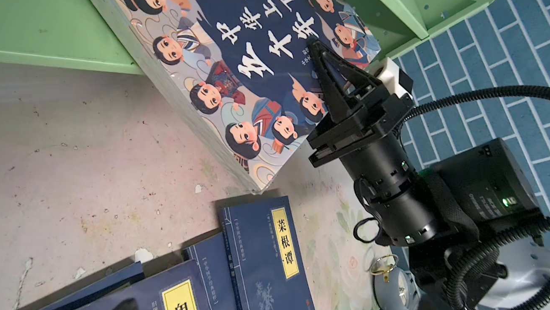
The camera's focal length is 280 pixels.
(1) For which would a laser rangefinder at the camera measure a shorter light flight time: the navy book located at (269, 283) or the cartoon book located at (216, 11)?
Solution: the cartoon book
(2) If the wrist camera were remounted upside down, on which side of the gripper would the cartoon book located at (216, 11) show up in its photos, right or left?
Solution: right
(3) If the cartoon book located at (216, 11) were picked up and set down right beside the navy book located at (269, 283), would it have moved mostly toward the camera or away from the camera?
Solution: away from the camera
